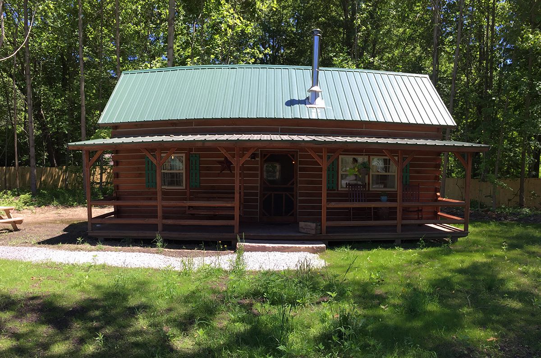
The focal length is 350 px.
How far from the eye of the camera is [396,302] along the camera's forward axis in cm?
543

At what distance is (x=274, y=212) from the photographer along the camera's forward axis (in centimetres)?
1166

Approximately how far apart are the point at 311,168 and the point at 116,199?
6611 mm

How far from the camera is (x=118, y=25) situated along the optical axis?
20.2 m

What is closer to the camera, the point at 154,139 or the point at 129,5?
the point at 154,139

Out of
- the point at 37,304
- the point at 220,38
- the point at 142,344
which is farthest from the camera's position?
the point at 220,38

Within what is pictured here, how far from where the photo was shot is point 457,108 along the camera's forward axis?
21484mm

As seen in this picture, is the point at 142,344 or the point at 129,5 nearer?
the point at 142,344

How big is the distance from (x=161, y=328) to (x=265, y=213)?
7.24 m

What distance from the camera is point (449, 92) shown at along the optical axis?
21141 millimetres

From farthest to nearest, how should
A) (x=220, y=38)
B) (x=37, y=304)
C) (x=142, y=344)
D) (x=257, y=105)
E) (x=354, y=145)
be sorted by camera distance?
(x=220, y=38) > (x=257, y=105) > (x=354, y=145) > (x=37, y=304) > (x=142, y=344)

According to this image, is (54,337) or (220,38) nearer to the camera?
(54,337)

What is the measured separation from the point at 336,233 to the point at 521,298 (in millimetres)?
4522

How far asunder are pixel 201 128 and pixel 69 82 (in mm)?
19773

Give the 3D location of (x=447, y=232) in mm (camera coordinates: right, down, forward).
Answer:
(4965, 1495, 9844)

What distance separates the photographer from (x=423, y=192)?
11.6 meters

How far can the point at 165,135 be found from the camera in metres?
10.8

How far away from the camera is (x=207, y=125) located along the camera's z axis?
11281 mm

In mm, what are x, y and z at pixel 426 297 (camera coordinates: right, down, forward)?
(2392, 1819, 5387)

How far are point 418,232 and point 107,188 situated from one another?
18941mm

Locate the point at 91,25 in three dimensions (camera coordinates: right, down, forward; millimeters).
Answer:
(-12244, -10488, 24031)

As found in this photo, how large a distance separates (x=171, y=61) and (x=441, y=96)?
51.8 ft

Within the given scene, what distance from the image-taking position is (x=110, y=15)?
22.5m
